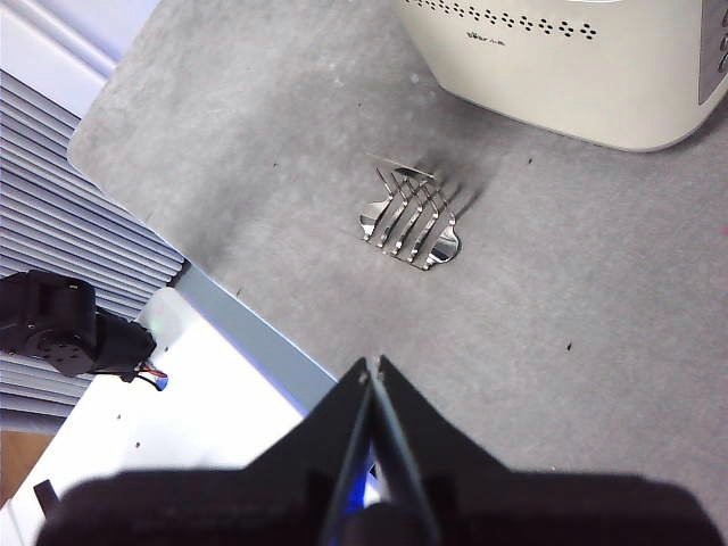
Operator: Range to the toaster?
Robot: I'd estimate 31.3 centimeters.
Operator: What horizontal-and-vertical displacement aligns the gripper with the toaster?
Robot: Shift 15.3 centimeters right and 7.0 centimeters up.
